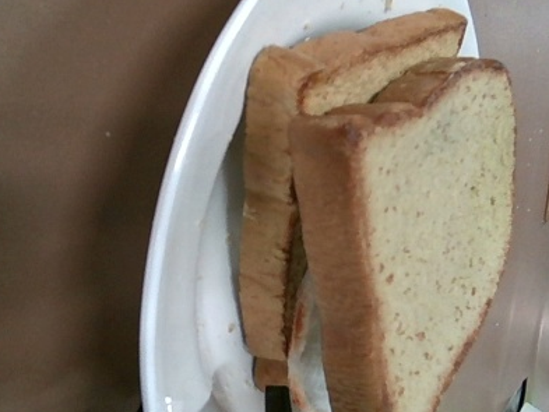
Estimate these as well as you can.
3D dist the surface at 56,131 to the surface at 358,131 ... 6.9 cm
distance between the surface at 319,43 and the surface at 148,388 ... 9.9 cm
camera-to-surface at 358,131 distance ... 12.5 cm
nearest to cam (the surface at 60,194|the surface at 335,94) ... the surface at 60,194
